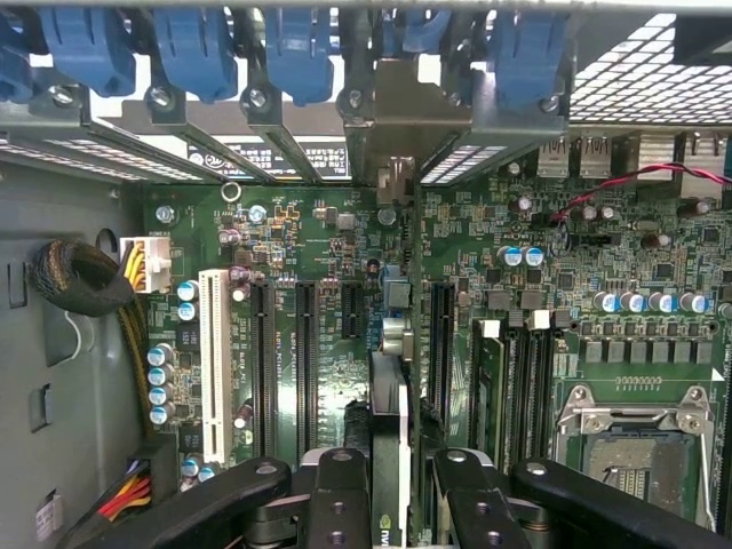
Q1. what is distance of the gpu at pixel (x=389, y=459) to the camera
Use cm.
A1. 12.5

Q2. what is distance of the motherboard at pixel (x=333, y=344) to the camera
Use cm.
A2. 20.9

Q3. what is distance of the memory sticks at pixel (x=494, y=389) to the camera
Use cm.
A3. 19.7

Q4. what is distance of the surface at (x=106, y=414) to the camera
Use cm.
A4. 18.7

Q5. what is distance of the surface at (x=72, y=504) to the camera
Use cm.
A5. 16.7

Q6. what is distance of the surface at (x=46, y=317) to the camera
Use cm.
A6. 15.2

